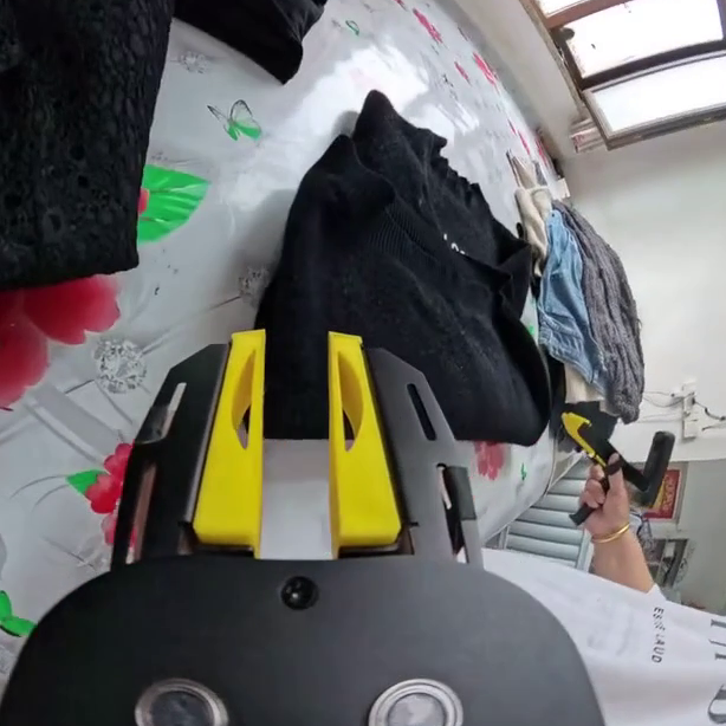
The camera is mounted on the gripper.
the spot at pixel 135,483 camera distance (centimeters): 6.2
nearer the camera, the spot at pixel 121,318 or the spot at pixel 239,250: spot at pixel 121,318
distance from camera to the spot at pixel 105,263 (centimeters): 11.4
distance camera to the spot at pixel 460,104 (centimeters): 63.3
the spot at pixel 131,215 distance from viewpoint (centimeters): 12.2
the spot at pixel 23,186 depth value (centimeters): 6.7
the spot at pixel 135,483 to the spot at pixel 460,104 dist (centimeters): 90.3
